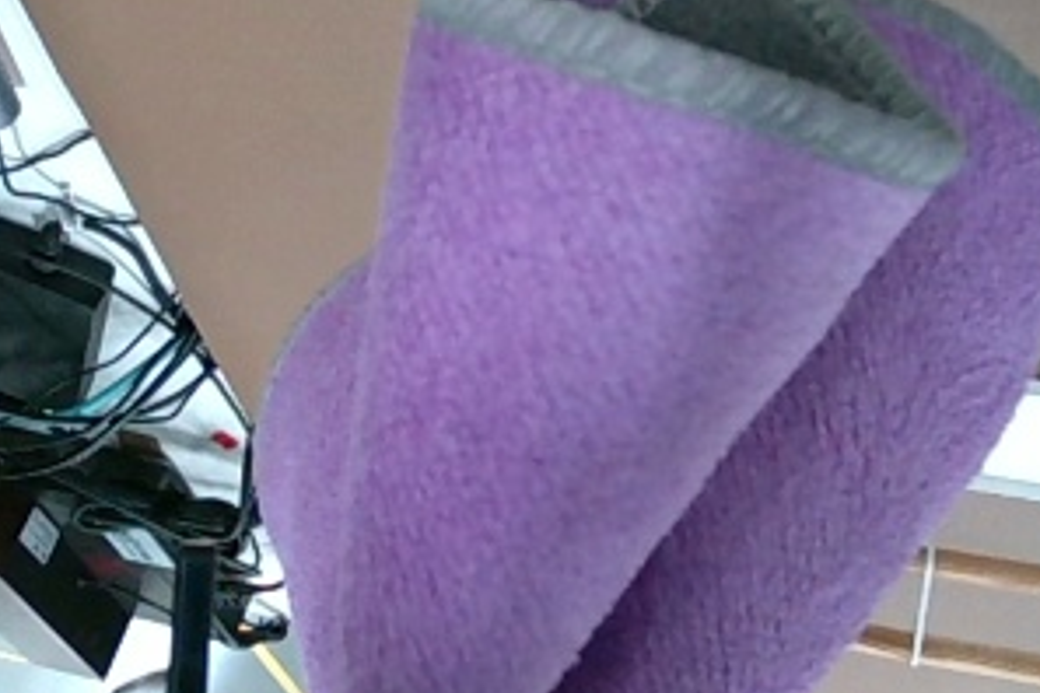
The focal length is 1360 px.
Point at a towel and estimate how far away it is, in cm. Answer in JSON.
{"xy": [558, 421], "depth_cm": 12.3}
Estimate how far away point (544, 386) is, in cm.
12.2
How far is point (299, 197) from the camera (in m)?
0.699
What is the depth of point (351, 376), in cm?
14.1
